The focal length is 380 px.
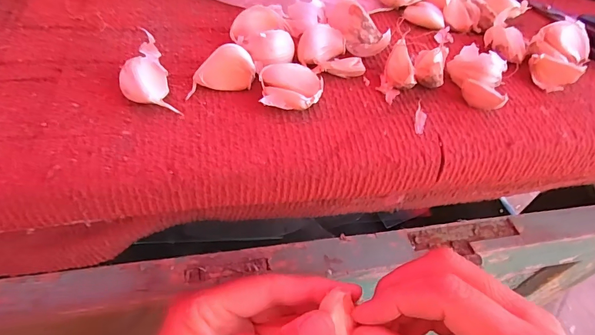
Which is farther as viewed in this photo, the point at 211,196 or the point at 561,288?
the point at 561,288

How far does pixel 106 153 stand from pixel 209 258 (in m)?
0.115

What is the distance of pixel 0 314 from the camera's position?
221 millimetres

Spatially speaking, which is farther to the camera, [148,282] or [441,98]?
[148,282]

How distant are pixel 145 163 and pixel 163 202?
2.0 centimetres

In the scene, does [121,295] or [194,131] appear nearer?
[194,131]

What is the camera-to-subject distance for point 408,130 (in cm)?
19.9

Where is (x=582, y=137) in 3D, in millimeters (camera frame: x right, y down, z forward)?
(161, -17, 215)

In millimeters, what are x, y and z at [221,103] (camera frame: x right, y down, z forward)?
(-39, -33, 196)

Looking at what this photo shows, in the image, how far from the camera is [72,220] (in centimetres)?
17.1

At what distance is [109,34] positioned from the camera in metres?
0.220

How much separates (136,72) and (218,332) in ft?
0.449

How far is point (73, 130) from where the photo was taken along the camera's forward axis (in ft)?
0.565

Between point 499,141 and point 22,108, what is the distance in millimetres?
237

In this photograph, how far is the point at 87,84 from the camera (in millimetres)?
194

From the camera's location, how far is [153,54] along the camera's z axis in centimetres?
19.4

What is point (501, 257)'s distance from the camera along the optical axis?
1.011 ft

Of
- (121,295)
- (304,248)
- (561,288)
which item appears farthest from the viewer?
(561,288)

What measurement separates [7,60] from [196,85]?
0.097 metres

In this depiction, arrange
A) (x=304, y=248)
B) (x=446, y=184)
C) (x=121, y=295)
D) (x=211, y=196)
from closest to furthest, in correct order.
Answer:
1. (x=211, y=196)
2. (x=446, y=184)
3. (x=121, y=295)
4. (x=304, y=248)

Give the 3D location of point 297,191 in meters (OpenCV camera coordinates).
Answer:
(0.000, 0.012, 0.187)

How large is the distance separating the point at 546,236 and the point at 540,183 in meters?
0.105

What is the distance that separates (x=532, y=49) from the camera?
0.247 m
